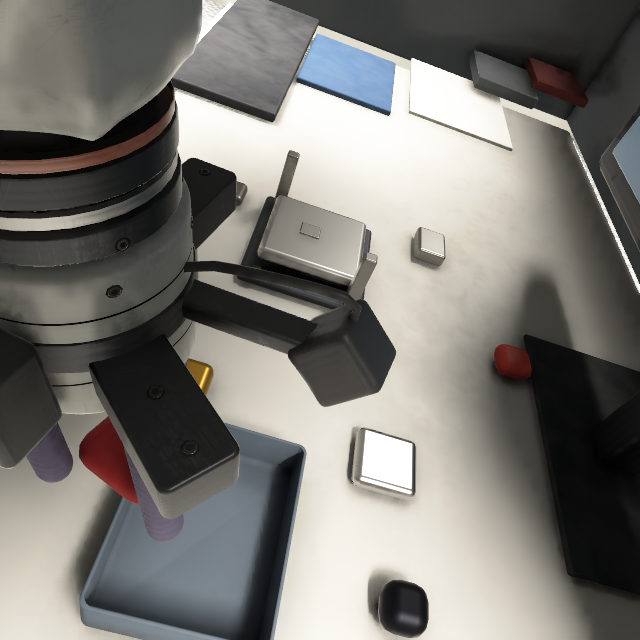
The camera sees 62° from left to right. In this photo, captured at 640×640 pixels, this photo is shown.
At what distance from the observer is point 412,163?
0.981 m

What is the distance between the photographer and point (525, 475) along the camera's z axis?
57.5cm

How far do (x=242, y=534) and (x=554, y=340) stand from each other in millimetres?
521

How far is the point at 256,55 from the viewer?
1.051m

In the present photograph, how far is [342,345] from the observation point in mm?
157

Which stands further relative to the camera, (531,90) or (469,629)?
(531,90)

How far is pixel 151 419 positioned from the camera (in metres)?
0.140

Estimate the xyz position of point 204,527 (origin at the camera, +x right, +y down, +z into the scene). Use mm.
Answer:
(-94, 169, 437)

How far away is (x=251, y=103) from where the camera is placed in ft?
2.995

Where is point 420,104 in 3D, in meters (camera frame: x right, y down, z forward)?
(0.217, -0.466, 1.159)

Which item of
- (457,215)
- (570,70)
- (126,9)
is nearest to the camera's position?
(126,9)

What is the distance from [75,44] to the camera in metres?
0.088

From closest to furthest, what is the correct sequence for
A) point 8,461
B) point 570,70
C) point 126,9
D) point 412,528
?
point 126,9 < point 8,461 < point 412,528 < point 570,70

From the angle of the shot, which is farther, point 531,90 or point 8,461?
point 531,90

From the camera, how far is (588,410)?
0.662 m

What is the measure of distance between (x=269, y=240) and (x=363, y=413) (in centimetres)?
23.8

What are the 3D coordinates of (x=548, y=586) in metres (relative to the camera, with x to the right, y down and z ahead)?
(0.211, 0.247, 0.496)

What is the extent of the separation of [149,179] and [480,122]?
1.208 m

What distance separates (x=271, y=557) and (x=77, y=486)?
0.167 meters

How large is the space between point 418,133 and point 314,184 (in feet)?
1.169

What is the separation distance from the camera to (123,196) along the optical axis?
0.124 metres

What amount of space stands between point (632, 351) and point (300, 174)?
22.25 inches

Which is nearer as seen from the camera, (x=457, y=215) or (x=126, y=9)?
(x=126, y=9)
